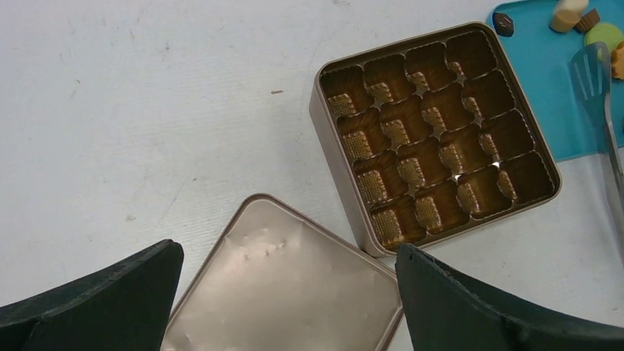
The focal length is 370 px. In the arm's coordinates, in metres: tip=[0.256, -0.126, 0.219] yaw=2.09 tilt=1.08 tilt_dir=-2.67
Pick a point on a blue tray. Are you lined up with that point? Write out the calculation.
Blue tray: at (540, 48)
Spot straight below the gripper: (278, 267)
Offset right in the picture ≈ 0.291 m
Offset up in the picture ≈ 0.245 m
Picture right, in the arm's axes = (cos(yaw), sin(yaw)) = (cos(2.09), sin(2.09)) = (-0.496, 0.868)
Picture up, in the arm's axes = (-sin(yaw), cos(yaw)) = (-0.868, -0.496)
Move = offset right × picture right + offset up × picture up = 0.291 × (-0.496, 0.868) + 0.245 × (-0.868, -0.496) = (-0.357, 0.131) m
New position = tip + move = (0.256, -0.126) + (-0.357, 0.131) = (-0.101, 0.005) m
Distance to move = √((-0.357)² + 0.131²) = 0.380 m
Lined up (within 0.02 m)? 0.380 ≥ 0.02, so no
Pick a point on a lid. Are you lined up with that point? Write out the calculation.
Lid: at (284, 319)
Spot straight below the gripper: (278, 267)
Offset right in the picture ≈ 0.006 m
Offset up in the picture ≈ -0.047 m
Picture right, in the arm's axes = (cos(yaw), sin(yaw)) = (cos(2.09), sin(2.09)) = (-0.496, 0.868)
Picture up, in the arm's axes = (-sin(yaw), cos(yaw)) = (-0.868, -0.496)
Move = offset right × picture right + offset up × picture up = 0.006 × (-0.496, 0.868) + (-0.047) × (-0.868, -0.496) = (0.038, 0.029) m
New position = tip + move = (0.256, -0.126) + (0.038, 0.029) = (0.294, -0.097) m
Distance to move = √(0.038² + 0.029²) = 0.048 m
Lined up (within 0.02 m)? 0.048 ≥ 0.02, so no
